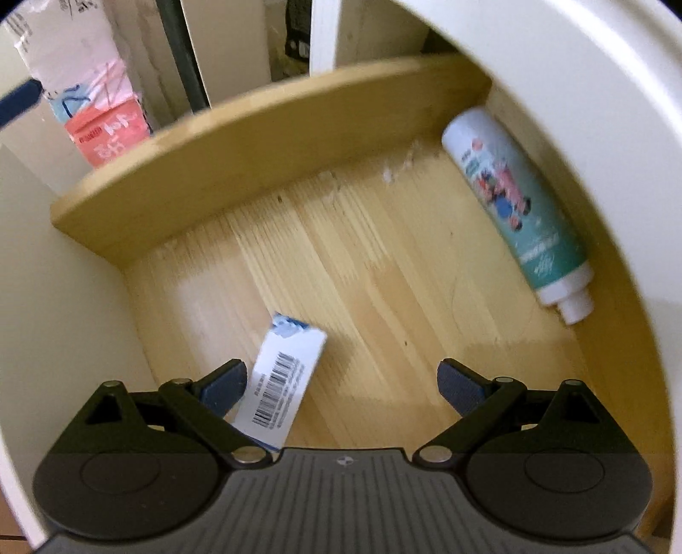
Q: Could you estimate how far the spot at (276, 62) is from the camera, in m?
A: Around 0.396 metres.
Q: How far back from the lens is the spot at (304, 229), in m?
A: The spot at (304, 229) sits about 0.190 metres away.
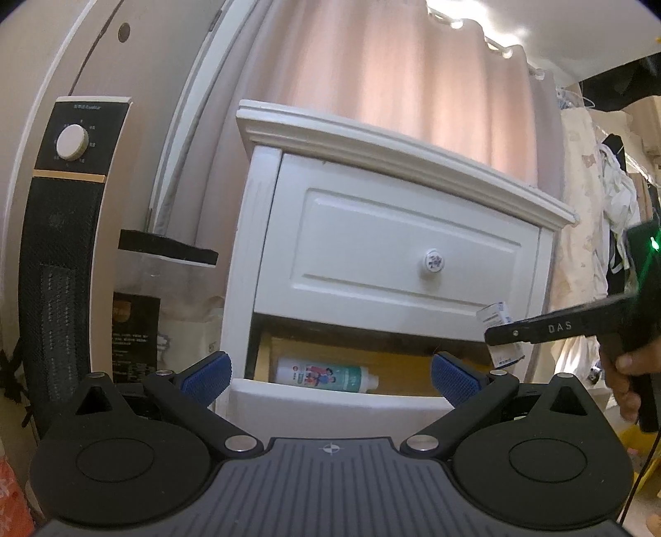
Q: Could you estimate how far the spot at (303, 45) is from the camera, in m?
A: Around 0.772 metres.
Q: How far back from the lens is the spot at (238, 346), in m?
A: The spot at (238, 346) sits about 0.336 metres away.
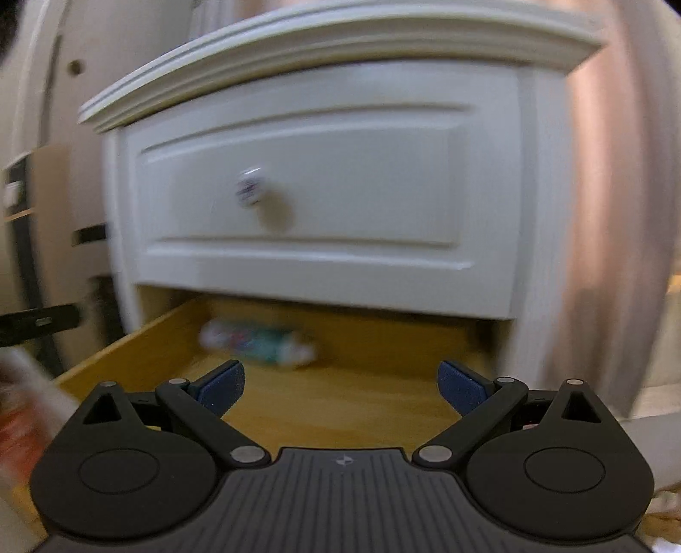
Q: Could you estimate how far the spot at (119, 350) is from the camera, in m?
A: Around 0.275 metres.
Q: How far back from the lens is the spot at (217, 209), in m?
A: The spot at (217, 209) sits about 0.259 metres away.
